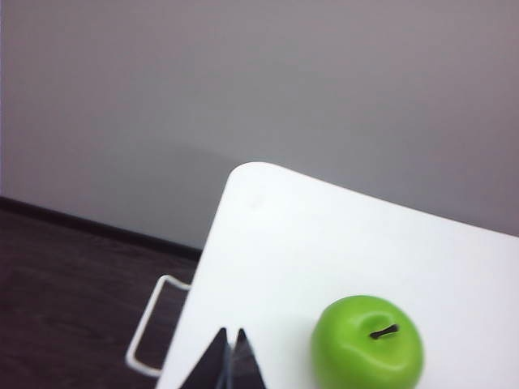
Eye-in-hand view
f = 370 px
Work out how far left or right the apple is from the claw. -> Seen from the wrist camera, the apple is offset from the fingertips by 7.4 centimetres right.
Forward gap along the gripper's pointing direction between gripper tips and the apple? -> Along the gripper's pointing direction, the apple lies ahead of the fingertips by 10.0 centimetres.
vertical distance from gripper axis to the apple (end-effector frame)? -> Aligning the fingers with the apple, as seen in the wrist camera, takes a vertical move of 12.2 centimetres down.
